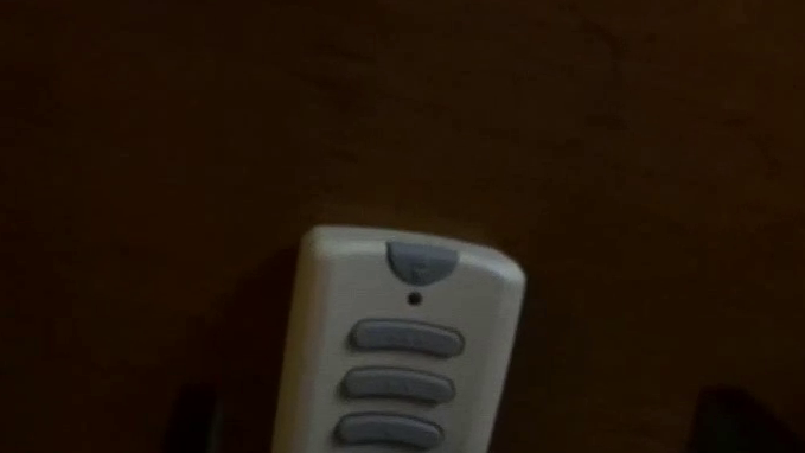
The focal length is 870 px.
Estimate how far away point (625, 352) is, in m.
0.220
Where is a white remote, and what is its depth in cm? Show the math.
Pixel: (394, 423)
Endpoints: (279, 403), (488, 439)
Span in the image = sqrt((488 - 279)**2 + (439 - 403)**2) = 212 px
Real span ~ 4.9 cm
Depth = focal length * real span / span in the image = 870 * 4.9 / 212 = 20.1 cm
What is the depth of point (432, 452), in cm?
20.2
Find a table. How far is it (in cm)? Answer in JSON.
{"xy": [650, 139], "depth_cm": 19.9}
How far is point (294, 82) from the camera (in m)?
0.189
